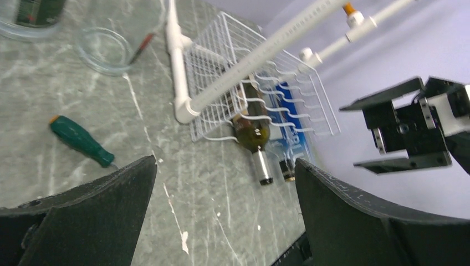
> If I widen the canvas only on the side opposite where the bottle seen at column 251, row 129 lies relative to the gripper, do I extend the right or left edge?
Left
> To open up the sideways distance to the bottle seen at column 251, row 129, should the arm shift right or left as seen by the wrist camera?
Left
